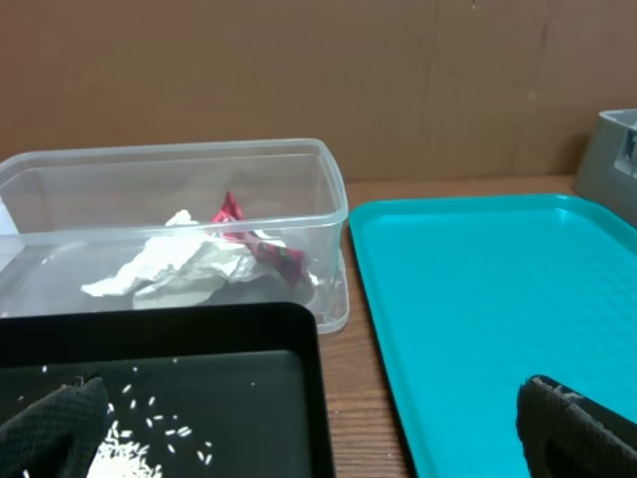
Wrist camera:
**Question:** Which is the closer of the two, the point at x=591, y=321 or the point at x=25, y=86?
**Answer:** The point at x=591, y=321.

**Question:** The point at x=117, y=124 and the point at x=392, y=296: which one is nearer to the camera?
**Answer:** The point at x=392, y=296.

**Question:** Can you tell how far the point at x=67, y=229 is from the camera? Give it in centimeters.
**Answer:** 46.2 cm.

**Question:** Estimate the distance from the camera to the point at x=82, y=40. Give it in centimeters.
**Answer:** 52.0 cm.

